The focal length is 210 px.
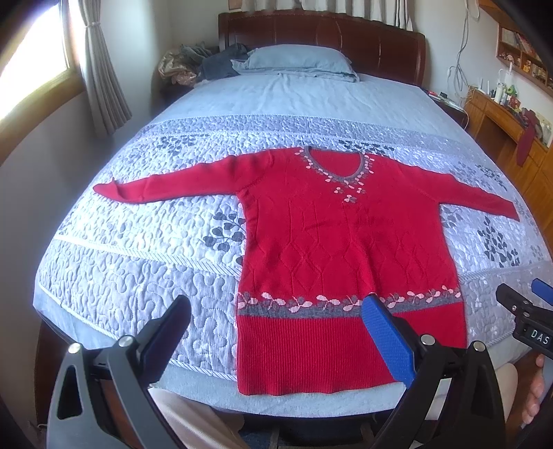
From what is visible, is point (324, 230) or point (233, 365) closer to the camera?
point (233, 365)

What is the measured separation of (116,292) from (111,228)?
16.4 cm

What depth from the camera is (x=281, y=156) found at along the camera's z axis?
0.526 m

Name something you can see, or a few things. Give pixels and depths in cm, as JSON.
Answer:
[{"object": "pillow", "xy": [297, 60], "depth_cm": 104.3}, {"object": "bed", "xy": [138, 276], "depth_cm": 29.8}, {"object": "red knitted sweater", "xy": [332, 249], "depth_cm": 34.0}]

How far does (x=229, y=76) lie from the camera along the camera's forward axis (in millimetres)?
1099

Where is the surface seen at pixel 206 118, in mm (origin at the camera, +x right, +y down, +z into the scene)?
(-270, -455, 707)

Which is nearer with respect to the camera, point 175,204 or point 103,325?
point 103,325

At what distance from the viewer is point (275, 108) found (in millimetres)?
760

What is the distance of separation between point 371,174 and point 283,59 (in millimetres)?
1167

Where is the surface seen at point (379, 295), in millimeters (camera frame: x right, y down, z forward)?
(155, 90, 283)

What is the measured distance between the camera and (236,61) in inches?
41.22

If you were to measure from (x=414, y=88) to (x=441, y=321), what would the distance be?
5.992 feet

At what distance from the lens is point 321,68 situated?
105.3 cm

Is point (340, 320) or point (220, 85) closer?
point (340, 320)

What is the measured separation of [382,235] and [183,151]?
0.566 meters

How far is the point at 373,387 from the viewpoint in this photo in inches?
8.60

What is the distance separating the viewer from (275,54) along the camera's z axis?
1037mm

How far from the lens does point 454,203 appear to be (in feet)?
1.327
